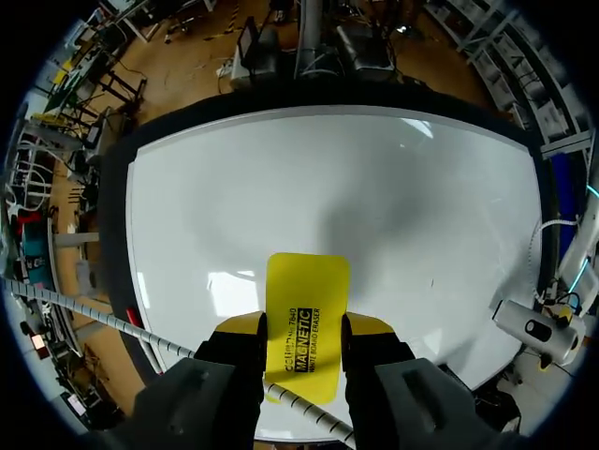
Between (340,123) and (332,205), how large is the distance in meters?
0.106

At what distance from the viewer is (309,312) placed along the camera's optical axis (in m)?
0.095

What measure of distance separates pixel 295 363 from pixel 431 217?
228mm

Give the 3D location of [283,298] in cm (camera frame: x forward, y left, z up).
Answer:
(9.7, 1.1, -3.6)

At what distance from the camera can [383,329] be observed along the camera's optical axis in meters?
0.079

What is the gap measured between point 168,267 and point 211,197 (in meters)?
0.120

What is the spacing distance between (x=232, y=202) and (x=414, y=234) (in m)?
0.223

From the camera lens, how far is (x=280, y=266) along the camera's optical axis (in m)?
0.100

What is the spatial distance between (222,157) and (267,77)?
30.35 inches

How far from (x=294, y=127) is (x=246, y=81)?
0.778m

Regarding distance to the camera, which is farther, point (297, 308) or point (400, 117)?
point (400, 117)

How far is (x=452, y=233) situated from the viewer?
0.215 metres

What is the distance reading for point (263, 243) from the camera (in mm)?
220

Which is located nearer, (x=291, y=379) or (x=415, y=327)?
(x=291, y=379)

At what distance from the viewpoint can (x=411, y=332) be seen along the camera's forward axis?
0.217 m

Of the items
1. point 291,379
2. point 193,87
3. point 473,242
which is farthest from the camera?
point 193,87

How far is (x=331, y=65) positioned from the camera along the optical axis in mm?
745

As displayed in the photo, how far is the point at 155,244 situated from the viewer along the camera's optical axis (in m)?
0.224

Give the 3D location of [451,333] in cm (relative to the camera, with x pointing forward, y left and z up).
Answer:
(21.6, -23.4, -16.5)

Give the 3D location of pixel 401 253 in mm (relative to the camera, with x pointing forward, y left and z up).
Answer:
(217, -118, -29)

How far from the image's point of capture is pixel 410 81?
3.103ft

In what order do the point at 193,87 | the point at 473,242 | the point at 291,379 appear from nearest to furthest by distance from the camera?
the point at 291,379 < the point at 473,242 < the point at 193,87

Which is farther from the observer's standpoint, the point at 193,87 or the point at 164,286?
the point at 193,87
